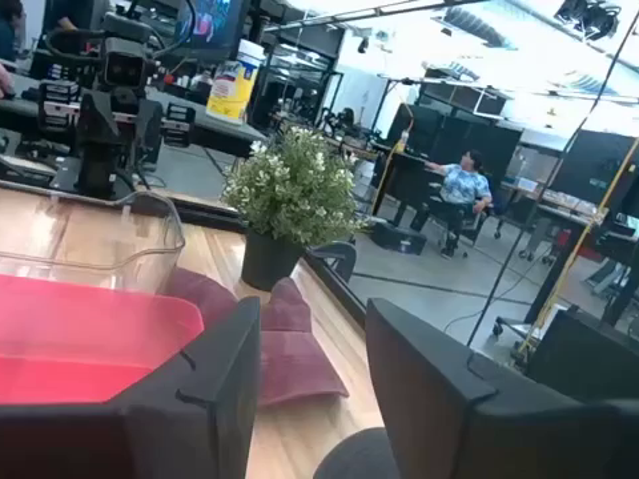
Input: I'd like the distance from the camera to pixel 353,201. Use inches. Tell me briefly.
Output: Maybe 22.2 in.
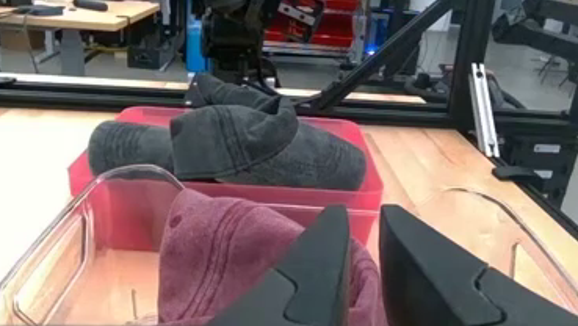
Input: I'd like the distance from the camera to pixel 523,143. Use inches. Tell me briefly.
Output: Maybe 32.3 in.
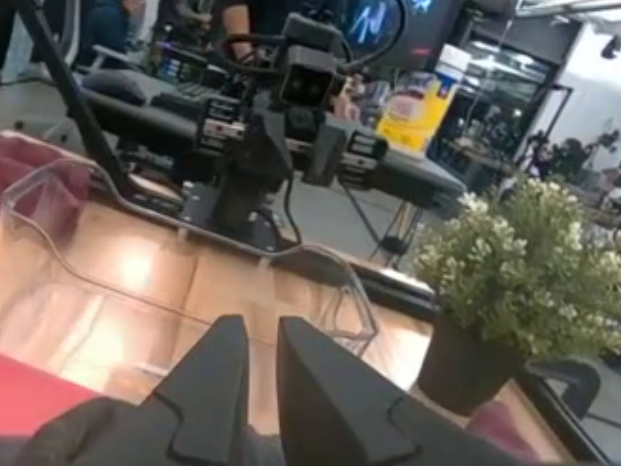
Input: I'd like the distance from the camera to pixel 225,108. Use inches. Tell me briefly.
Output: Maybe 22.8 in.
